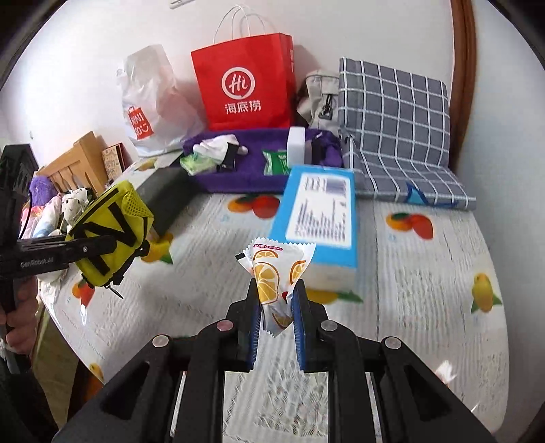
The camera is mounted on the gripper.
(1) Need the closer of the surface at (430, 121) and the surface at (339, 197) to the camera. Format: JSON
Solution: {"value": "surface at (339, 197)"}
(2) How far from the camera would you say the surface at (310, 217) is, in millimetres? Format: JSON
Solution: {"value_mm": 218}
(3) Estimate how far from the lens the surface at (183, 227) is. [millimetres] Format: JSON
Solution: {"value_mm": 312}
